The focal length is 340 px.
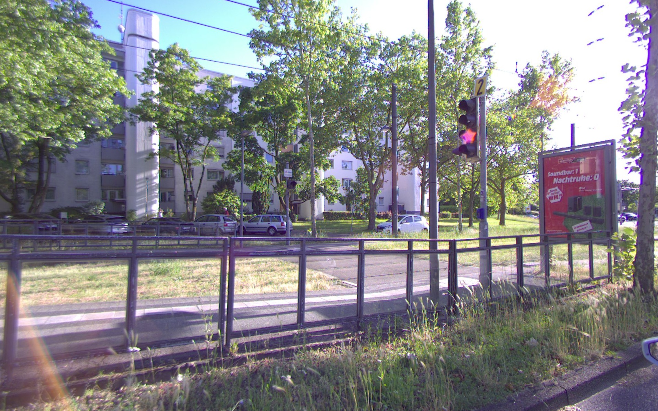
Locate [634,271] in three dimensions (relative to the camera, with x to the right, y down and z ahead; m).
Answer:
(4.89, 0.98, 5.45)

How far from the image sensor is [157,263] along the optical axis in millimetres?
9004

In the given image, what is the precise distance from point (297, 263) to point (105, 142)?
37623mm

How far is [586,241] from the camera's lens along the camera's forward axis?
6.07 m

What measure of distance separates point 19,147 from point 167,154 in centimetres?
1070

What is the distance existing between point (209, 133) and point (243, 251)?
21012 mm

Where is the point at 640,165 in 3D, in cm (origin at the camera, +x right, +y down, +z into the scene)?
(478, -64, 522)

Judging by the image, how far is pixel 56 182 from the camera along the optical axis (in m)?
33.7

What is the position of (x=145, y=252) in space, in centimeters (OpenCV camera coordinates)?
(-560, 130, 1016)

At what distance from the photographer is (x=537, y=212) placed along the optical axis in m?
7.69

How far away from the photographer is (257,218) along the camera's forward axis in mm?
23797

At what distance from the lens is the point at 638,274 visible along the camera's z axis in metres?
5.40

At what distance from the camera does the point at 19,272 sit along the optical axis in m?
7.72

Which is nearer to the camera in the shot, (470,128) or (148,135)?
(470,128)

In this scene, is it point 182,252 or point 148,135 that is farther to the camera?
point 148,135

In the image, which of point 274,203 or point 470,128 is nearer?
point 470,128

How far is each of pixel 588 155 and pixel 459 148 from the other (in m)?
2.83

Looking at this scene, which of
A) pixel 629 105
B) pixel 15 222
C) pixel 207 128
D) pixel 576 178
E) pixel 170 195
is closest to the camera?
pixel 629 105

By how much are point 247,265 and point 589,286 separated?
7.06 metres

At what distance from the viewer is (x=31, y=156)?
99.2 ft

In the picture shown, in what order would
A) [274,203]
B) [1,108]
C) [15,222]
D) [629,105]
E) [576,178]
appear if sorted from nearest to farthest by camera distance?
1. [629,105]
2. [576,178]
3. [15,222]
4. [1,108]
5. [274,203]

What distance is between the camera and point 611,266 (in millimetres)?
6107

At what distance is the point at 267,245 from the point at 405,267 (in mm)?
6896
